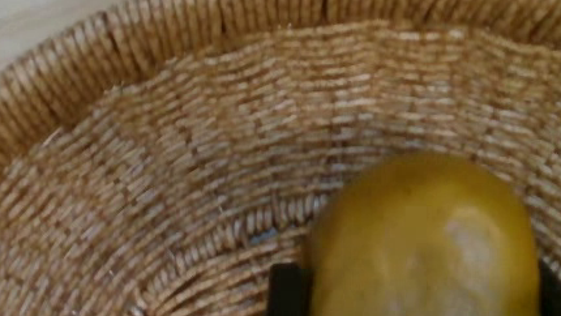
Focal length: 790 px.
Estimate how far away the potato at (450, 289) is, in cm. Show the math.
True span ≈ 4.7 cm
Edges: (310, 297), (540, 284)
Apparent span = √((540 - 310)² + (297 - 284)²) = 230 px
Distance from the camera = focal length · true span / apparent span = 790 · 4.7 / 230 = 16.1 cm
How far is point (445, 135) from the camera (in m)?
0.220
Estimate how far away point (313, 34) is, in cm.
19.6
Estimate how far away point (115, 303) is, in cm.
23.6
